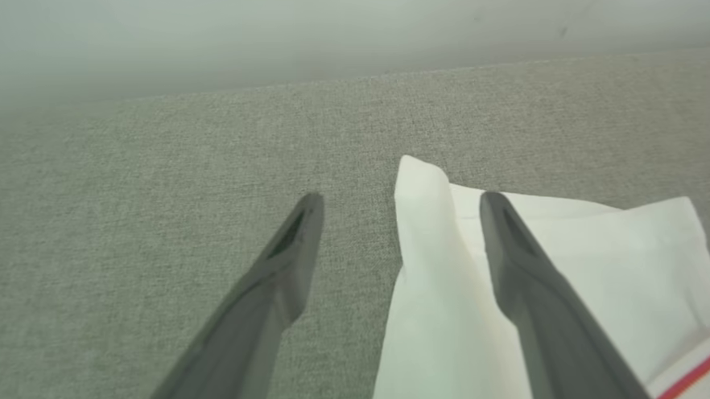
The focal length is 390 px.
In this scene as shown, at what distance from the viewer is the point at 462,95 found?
0.217 metres

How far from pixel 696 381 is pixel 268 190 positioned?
0.631 ft

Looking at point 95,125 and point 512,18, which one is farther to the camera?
point 512,18

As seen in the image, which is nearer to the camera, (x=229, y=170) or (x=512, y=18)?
(x=229, y=170)

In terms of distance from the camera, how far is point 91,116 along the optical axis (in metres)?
0.221

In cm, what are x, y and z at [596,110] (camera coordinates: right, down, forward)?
(13.8, -5.1, 20.8)

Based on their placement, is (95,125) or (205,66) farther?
(205,66)

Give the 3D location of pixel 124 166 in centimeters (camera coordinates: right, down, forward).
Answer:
(-11.2, -1.7, 20.1)

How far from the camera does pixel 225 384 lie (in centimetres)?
6.5

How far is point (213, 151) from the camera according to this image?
20.3 centimetres

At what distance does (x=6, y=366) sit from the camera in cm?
15.6

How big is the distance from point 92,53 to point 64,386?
29.6cm

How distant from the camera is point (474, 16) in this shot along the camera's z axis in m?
0.349

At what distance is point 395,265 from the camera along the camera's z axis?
0.166m

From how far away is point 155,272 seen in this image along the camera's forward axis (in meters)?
0.171

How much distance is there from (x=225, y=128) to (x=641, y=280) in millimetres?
211

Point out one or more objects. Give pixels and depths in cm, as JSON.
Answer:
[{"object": "white sleeve", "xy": [606, 273], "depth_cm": 15.7}]

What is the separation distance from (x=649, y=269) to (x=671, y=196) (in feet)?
0.156
